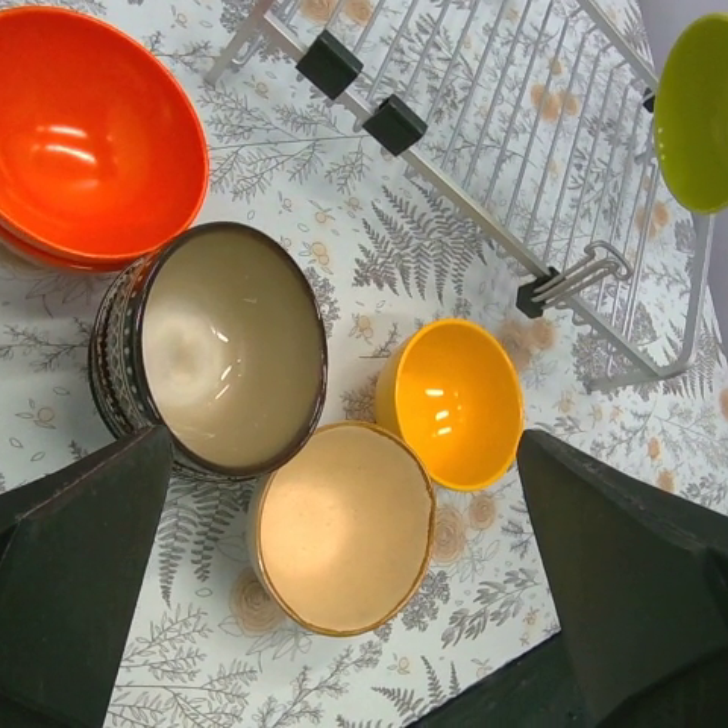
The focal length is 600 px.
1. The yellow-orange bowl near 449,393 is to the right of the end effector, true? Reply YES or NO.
YES.
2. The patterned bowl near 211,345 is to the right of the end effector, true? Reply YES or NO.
NO.
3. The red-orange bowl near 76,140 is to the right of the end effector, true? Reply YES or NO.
NO.
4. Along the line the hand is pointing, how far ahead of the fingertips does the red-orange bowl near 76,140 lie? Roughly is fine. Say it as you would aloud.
Seven inches.
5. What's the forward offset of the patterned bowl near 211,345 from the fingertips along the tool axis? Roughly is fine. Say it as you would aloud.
Five inches.
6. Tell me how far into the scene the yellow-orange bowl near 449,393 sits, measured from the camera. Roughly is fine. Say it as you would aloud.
Seventeen inches.
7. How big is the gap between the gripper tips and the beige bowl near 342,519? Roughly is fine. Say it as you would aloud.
Nine inches.
